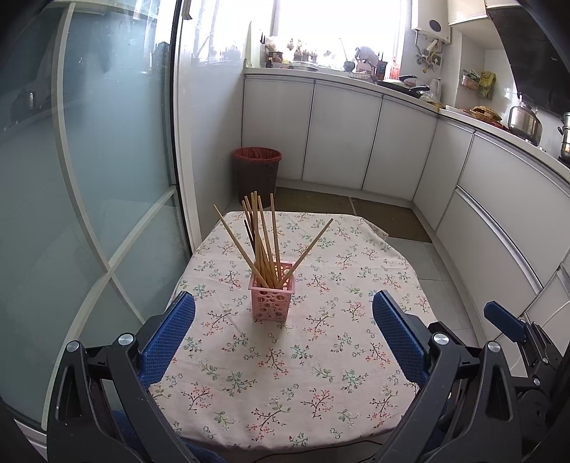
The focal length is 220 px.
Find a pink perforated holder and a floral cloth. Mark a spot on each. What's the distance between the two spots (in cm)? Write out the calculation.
Pink perforated holder: pixel (270, 304), depth ≈ 38.5 cm
Floral cloth: pixel (319, 378), depth ≈ 32.5 cm
Gap across the image ≈ 15.5 cm
Depth gap = 38.5 - 32.5 = 6.0 cm
Distance = √(gap across the image² + depth gap²) = √(15.5² + 6.0²) = 16.6 cm
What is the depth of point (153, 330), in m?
0.076
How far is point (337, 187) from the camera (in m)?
1.409
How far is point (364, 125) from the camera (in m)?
1.126
